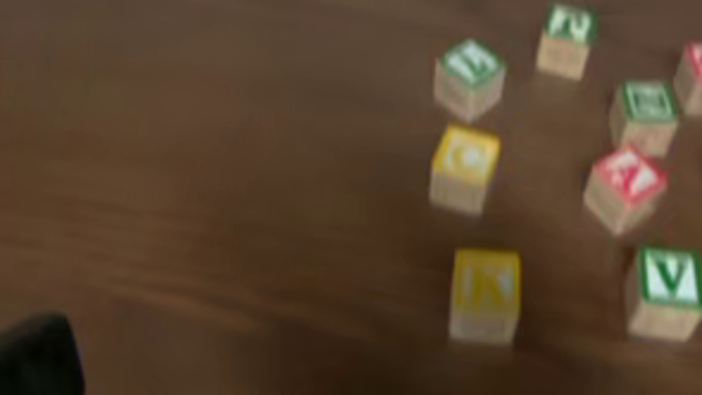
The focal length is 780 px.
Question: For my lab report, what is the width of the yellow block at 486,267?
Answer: 29 millimetres

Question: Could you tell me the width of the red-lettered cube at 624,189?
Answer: 40 millimetres

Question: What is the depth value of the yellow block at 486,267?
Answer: 357 millimetres

